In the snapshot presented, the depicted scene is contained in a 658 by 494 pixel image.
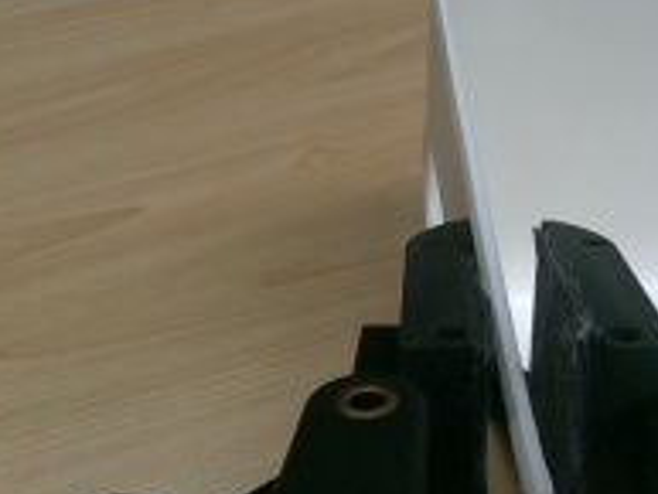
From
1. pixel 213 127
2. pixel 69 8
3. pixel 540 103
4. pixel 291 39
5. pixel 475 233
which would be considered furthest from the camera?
pixel 69 8

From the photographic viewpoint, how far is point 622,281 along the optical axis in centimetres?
8.5

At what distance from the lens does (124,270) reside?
0.929ft

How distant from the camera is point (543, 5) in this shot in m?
0.20

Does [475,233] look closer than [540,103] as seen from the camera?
Yes

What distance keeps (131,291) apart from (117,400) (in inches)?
1.76

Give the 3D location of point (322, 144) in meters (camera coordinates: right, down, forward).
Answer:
(-0.002, -0.044, 0.323)

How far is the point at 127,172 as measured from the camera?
0.32 metres

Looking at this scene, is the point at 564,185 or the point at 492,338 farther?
the point at 564,185

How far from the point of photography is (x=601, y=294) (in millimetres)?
82

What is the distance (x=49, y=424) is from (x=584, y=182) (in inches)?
7.30

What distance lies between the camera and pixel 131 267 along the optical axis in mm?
284

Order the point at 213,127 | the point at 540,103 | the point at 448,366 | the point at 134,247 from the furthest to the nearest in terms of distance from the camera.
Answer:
the point at 213,127 > the point at 134,247 > the point at 540,103 > the point at 448,366

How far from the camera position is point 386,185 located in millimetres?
304

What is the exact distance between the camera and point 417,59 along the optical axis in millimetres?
362

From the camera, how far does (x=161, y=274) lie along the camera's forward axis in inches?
11.04

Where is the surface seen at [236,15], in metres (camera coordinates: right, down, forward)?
(-0.046, -0.120, 0.397)

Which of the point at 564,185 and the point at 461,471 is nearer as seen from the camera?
the point at 461,471

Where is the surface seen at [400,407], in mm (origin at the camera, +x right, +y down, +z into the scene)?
(7, 16, 71)

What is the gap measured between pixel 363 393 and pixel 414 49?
317mm

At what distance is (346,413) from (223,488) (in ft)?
0.54

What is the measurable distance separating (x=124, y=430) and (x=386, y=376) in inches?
7.17

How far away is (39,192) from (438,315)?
0.872 ft
